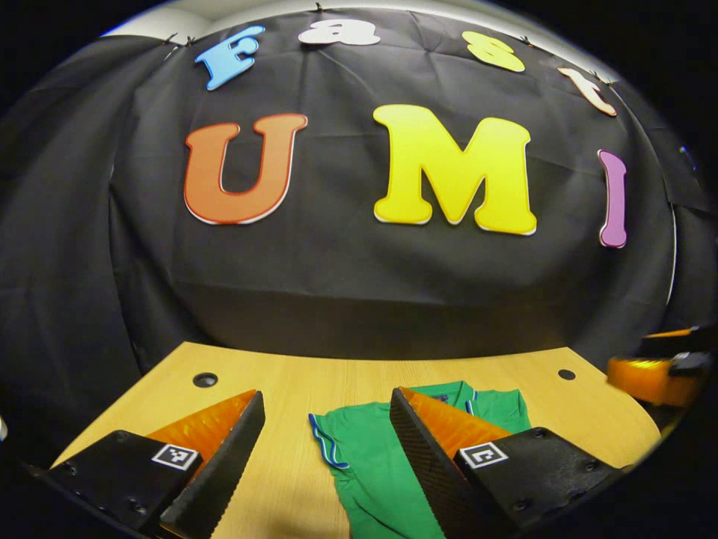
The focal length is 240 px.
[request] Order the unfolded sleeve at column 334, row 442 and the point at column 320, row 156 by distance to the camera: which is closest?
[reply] The unfolded sleeve at column 334, row 442.
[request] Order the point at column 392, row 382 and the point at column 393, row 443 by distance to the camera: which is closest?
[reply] The point at column 393, row 443.
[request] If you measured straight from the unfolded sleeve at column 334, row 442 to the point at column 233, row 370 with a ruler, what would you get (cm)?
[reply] 26.7 cm.
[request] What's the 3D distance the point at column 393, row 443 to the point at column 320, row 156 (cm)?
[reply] 55.2 cm.
